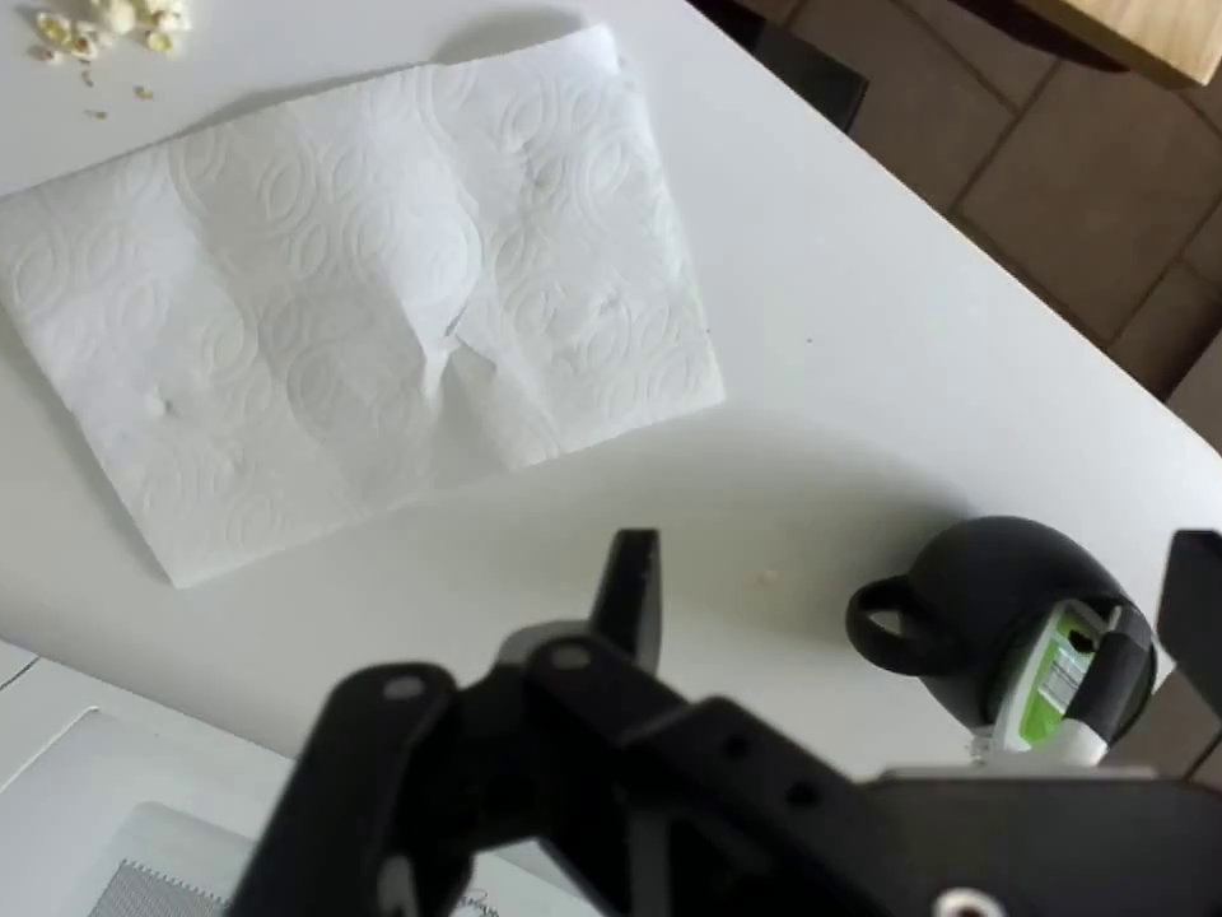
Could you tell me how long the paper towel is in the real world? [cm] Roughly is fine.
27 cm.
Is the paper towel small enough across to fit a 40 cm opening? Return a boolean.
True
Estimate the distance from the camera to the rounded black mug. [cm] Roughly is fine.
43 cm.
